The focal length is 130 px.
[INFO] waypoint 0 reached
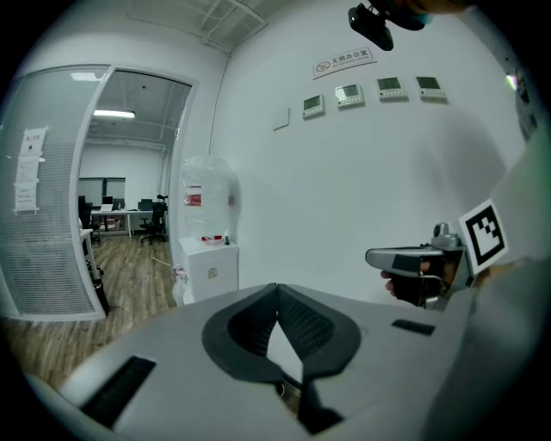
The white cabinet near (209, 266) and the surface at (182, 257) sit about 0.19 m from each other.
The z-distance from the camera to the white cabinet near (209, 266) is 0.60 m.
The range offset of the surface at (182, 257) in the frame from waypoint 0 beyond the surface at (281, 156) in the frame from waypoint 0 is 0.14 m.
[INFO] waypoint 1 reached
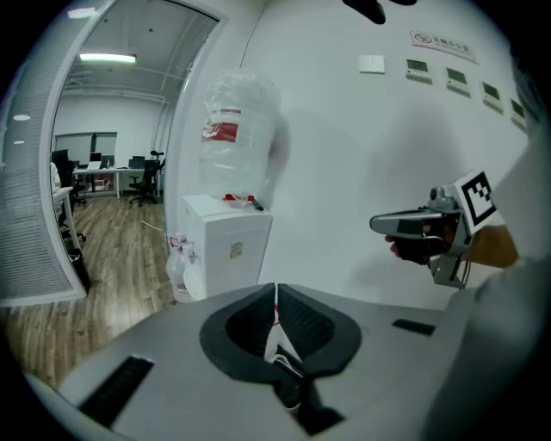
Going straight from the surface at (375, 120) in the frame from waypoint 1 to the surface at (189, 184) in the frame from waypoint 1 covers 1.04 m.
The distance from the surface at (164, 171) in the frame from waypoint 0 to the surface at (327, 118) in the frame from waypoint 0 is 4.96 m.
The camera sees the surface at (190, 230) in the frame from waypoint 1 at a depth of 0.41 m.
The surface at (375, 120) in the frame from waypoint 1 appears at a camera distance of 0.26 m.
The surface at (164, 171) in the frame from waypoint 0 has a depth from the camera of 3.33 m.
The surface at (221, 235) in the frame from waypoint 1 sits 0.38 m from the camera.
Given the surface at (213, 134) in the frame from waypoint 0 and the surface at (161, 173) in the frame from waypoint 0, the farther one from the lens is the surface at (161, 173) in the frame from waypoint 0.
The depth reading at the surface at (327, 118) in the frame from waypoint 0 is 0.36 m.
